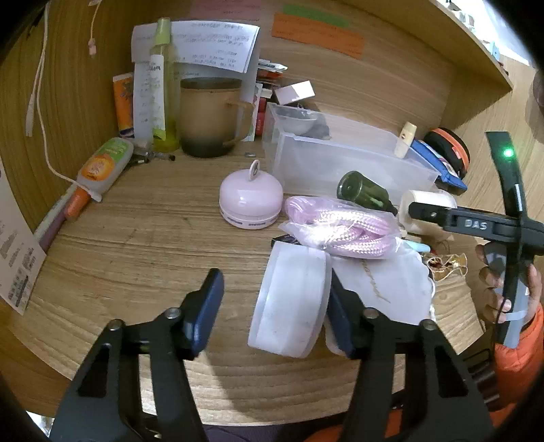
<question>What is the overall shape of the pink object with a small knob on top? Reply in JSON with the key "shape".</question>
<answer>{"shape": "round"}</answer>
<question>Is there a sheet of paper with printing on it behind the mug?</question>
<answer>Yes, a sheet of printed paper is behind the mug.</answer>
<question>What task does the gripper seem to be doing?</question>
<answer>The gripper seems to be reaching for or about to grasp the pale lavender object between its black fingers on the wooden table.</answer>
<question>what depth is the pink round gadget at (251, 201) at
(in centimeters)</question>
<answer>18.0</answer>
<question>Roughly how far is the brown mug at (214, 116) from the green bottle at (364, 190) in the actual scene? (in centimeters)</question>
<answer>20.7</answer>
